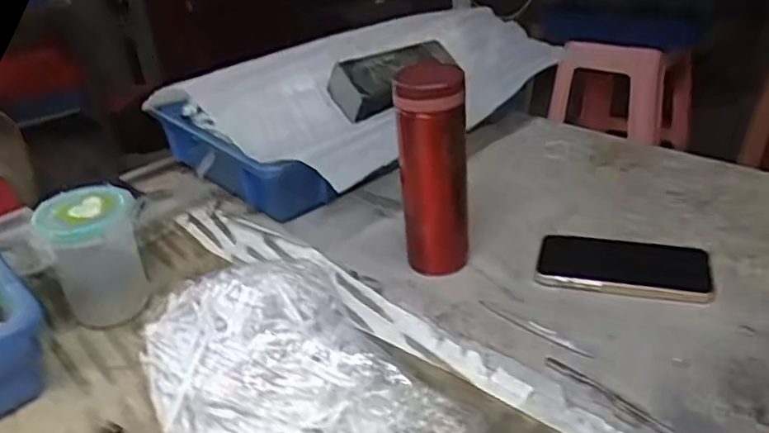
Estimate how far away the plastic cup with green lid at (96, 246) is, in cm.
56.8
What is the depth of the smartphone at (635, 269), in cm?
58.3
